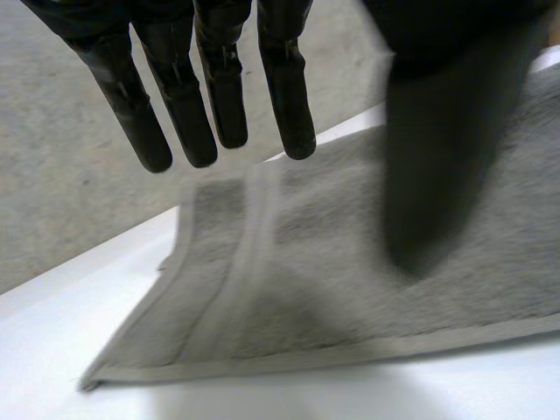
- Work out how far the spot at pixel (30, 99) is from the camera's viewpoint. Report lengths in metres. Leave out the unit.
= 0.502
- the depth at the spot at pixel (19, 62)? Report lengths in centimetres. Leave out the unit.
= 49.1
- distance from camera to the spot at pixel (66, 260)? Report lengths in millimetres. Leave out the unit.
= 547
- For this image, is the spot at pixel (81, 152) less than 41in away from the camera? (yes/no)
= yes
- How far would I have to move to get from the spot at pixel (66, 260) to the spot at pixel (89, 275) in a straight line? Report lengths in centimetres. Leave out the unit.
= 18.7
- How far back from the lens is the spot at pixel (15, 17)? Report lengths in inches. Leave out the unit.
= 19.0
